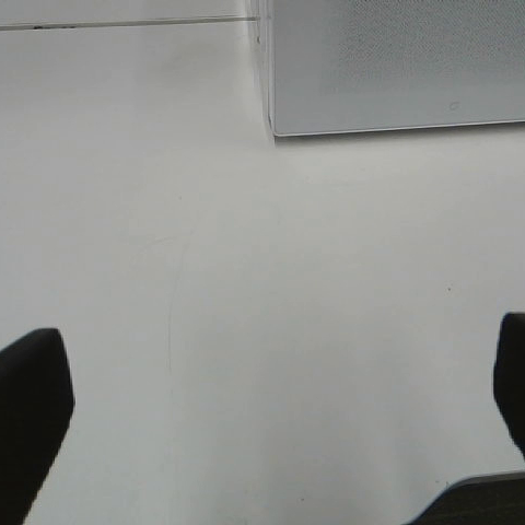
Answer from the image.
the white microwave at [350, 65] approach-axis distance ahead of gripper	391 mm
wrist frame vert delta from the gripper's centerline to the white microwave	Up by 46 mm
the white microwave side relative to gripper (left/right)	Right
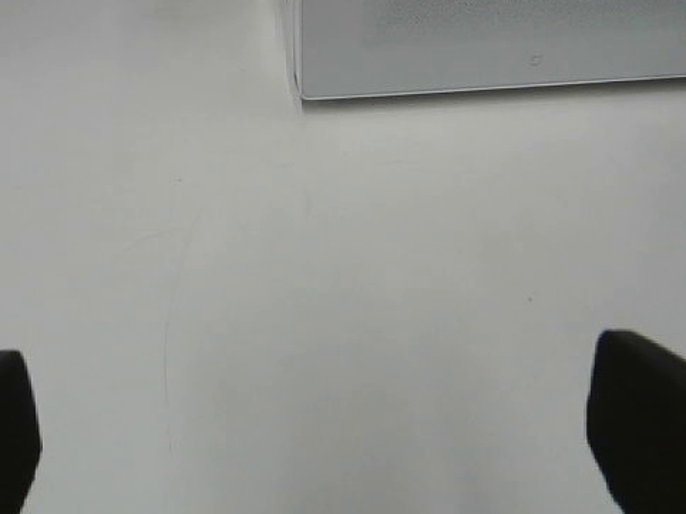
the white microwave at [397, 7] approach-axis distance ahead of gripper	392 mm
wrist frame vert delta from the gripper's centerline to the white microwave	Up by 46 mm
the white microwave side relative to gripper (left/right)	Right
